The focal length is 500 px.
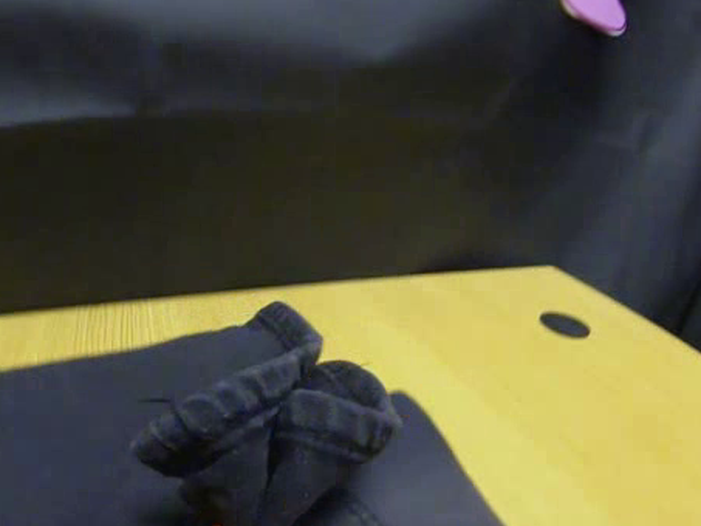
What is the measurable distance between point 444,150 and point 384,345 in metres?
0.19

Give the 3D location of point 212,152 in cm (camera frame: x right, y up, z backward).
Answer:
(-8.9, 8.7, -31.7)

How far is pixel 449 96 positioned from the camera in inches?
14.99

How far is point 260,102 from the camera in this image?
0.32 meters

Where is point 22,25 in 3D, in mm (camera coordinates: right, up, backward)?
(-187, 180, -225)

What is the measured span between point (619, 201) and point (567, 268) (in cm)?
12.5

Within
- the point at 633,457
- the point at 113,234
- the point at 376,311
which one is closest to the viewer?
the point at 633,457

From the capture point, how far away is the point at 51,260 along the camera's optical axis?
300mm

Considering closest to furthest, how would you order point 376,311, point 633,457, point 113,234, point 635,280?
point 633,457 → point 113,234 → point 376,311 → point 635,280

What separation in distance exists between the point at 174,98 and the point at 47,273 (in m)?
0.16

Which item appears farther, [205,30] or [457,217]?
[457,217]

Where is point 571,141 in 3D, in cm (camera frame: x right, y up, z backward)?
(23.5, 15.0, -47.4)

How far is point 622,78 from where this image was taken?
1.549 feet

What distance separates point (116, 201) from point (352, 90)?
0.19 meters

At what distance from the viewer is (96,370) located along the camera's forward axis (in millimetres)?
227

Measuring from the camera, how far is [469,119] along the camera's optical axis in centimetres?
40.0

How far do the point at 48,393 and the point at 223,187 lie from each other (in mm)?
195

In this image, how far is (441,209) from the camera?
0.43 m

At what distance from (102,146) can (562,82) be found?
1.364ft

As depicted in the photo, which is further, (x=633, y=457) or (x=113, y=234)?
(x=113, y=234)

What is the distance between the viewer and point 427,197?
1.377ft

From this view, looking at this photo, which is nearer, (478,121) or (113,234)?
(113,234)

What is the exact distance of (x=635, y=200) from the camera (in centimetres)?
57.0
